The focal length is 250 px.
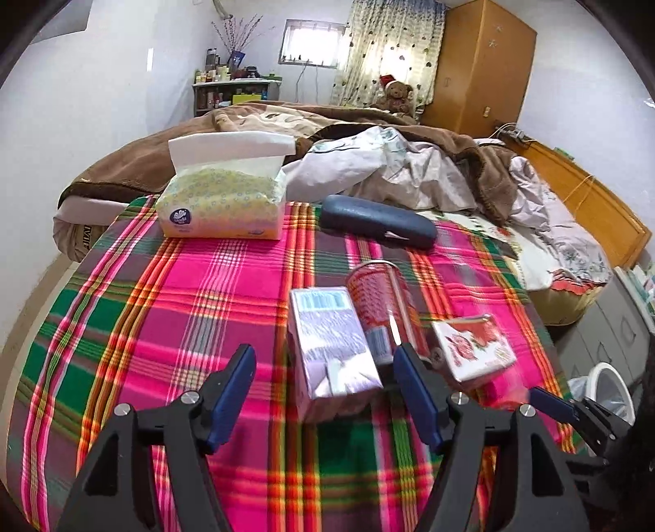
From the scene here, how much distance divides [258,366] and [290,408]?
0.037 meters

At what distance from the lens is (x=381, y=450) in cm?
13.3

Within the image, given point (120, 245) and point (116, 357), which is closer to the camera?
point (116, 357)

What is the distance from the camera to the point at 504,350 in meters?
0.158

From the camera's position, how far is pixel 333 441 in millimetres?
136

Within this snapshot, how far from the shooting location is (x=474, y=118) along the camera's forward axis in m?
1.345

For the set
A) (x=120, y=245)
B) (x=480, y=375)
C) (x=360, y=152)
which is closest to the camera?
(x=480, y=375)

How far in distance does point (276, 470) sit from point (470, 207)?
0.863m

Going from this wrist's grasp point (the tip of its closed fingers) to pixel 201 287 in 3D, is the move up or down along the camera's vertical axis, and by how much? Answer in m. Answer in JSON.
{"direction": "up", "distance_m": 0.030}

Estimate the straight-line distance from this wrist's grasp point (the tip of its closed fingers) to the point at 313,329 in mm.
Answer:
11

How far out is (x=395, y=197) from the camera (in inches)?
22.15

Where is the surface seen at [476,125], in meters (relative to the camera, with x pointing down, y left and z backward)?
(-1.201, -1.168, -1.377)

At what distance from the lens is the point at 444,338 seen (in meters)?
0.160

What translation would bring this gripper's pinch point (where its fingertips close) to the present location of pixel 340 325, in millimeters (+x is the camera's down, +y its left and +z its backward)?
(-11, -9, -6)

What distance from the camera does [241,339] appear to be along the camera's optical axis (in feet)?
0.581

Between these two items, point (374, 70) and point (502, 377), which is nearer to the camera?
point (502, 377)

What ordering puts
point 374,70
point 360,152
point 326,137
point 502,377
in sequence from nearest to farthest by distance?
point 502,377
point 360,152
point 326,137
point 374,70

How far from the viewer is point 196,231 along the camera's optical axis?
0.234 m

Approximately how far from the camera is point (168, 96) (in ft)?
3.925

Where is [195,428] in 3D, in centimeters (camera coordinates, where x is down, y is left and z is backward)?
(4.6, 4.0, -6.2)

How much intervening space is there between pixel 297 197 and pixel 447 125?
6.300 feet

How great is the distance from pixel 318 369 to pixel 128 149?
695 millimetres

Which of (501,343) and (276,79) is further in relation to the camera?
(276,79)

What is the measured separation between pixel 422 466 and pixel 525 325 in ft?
0.723

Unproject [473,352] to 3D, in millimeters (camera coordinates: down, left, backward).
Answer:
(51, -109, -155)

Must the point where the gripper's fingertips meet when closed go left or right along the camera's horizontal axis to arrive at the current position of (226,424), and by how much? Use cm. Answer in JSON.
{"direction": "left", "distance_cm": 3.3}

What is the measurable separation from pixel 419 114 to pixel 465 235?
238.7cm
